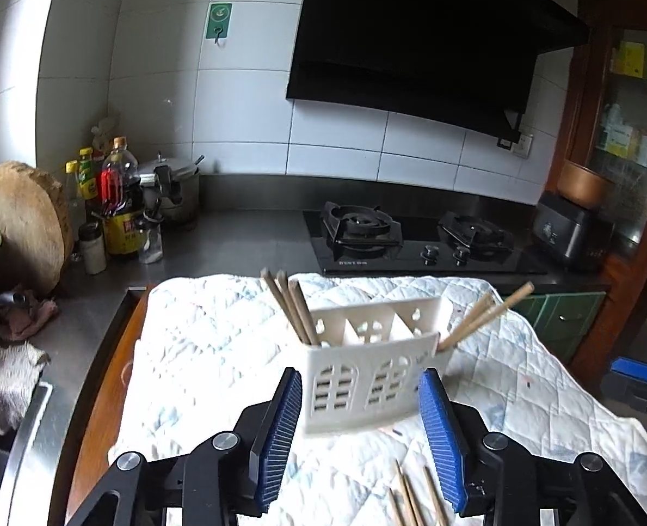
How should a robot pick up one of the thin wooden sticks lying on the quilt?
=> Close the fingers gently across the middle of one stick, taking care not to snag the fabric underneath.
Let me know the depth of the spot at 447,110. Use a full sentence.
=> The z-distance from the camera to the spot at 447,110 is 41 in.
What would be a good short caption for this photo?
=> Robot grippers facing a utensil holder in a kitchen
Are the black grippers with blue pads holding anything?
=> No, both grippers are open and empty.
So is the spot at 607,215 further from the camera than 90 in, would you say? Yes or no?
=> no
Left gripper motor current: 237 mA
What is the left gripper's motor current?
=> The left gripper's motor current is 237 mA.
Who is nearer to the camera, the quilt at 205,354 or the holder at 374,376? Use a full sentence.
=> Of the quilt at 205,354 and the holder at 374,376, the lower depth value goes to the holder.
